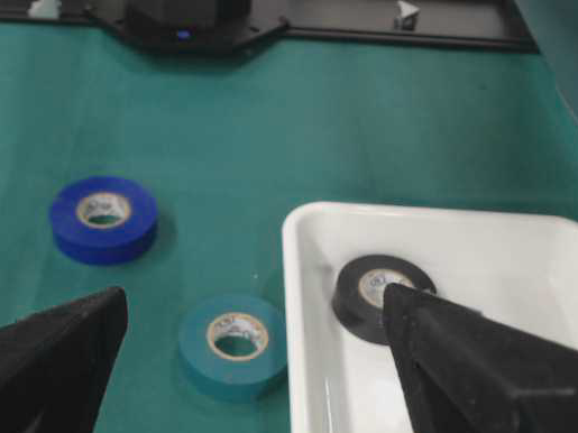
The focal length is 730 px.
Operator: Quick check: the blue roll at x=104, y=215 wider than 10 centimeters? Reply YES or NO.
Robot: NO.
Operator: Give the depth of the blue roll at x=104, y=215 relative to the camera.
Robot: 51.3 centimeters.
